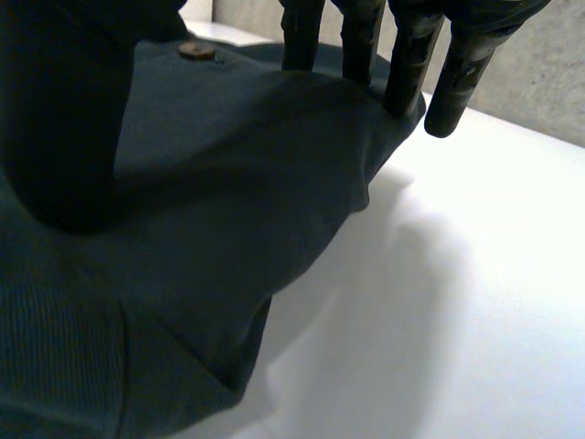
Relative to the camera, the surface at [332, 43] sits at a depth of 65.5 centimetres.
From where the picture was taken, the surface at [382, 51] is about 59.4 centimetres away.
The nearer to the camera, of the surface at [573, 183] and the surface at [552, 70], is the surface at [573, 183].
